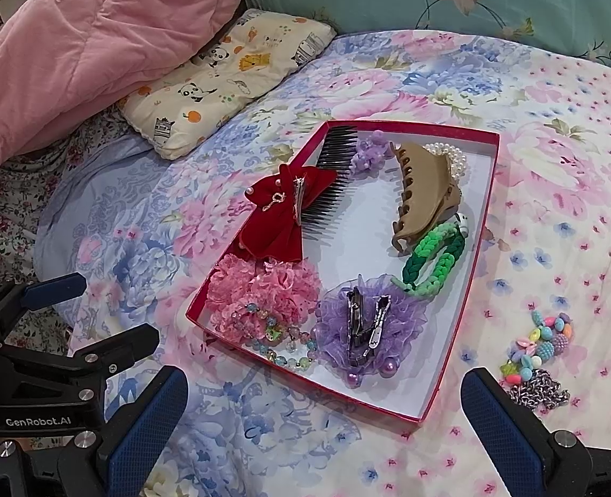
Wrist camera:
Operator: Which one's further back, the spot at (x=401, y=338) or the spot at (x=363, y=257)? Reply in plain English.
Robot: The spot at (x=363, y=257) is further away.
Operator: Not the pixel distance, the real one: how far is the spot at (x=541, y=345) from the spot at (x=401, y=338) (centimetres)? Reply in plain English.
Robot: About 10.8 centimeters apart.
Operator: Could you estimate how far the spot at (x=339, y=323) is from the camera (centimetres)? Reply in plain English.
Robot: 22.6 centimeters, roughly.
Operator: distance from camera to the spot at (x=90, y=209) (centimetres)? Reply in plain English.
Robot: About 50.3 centimeters from the camera.
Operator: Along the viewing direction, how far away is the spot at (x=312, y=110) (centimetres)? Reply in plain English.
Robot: Somewhere near 48.4 centimeters.
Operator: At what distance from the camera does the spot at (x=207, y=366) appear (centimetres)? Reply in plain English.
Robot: I'd say 26.8 centimeters.
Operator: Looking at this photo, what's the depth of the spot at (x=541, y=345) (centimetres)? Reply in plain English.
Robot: The depth is 18.3 centimeters.
